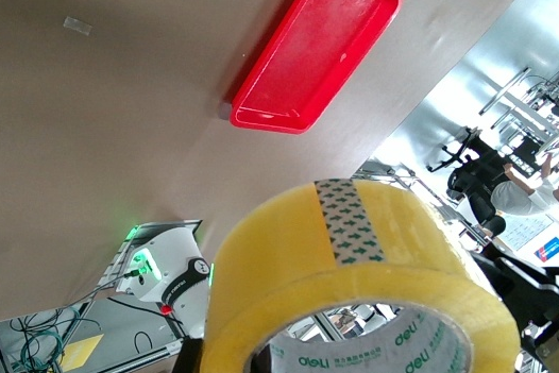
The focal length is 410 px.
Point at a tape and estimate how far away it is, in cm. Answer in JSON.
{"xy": [333, 243], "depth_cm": 12.1}
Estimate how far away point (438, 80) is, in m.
1.263
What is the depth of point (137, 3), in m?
0.497
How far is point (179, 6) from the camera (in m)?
0.534
